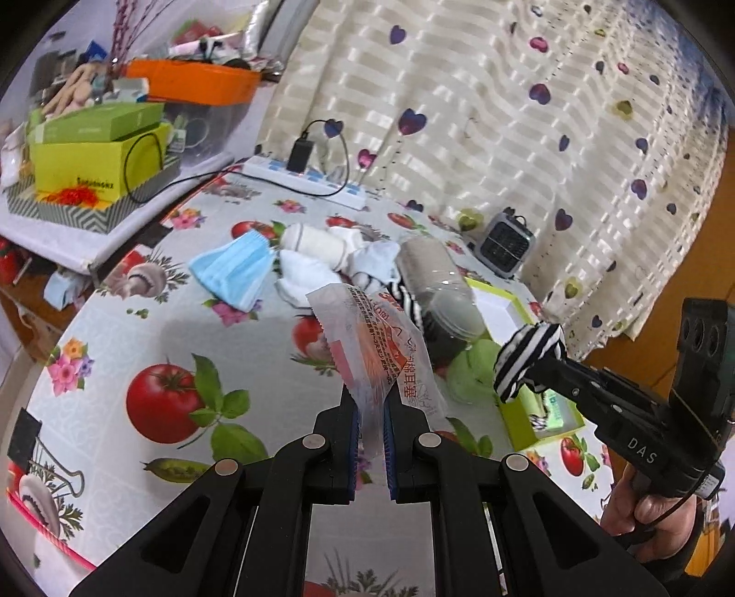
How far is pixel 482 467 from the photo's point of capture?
0.069 metres

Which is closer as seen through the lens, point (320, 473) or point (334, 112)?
point (320, 473)

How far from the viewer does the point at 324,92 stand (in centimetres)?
46.4

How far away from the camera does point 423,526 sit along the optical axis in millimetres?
177

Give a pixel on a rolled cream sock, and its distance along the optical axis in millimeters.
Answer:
[313,240], 316 millimeters

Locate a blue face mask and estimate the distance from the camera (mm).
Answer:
(234, 268), 252 mm

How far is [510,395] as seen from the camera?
164mm

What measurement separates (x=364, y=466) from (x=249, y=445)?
0.090 metres

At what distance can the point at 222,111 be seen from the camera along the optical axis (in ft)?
1.426

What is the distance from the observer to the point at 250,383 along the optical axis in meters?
0.212

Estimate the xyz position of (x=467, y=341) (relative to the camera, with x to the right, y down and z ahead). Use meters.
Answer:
(0.109, 0.031, 0.291)

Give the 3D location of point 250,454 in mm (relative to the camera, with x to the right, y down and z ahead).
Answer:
(-83, 102, 173)

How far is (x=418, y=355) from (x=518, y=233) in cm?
57.1

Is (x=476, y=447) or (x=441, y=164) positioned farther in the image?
(x=441, y=164)

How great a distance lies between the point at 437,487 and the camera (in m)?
0.064

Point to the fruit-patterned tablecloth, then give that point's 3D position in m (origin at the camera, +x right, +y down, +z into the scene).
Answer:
(138,330), at (-0.203, 0.016, 0.191)

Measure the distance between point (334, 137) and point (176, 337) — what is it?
0.542 metres

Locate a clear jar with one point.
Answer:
[437, 284]

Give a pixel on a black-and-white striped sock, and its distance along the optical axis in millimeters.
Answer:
(528, 361), 152 millimeters

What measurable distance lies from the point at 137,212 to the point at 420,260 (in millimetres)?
416

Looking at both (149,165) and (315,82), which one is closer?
(149,165)

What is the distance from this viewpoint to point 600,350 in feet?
2.863

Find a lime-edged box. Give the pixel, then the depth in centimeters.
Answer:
(510, 302), 49.6 centimeters
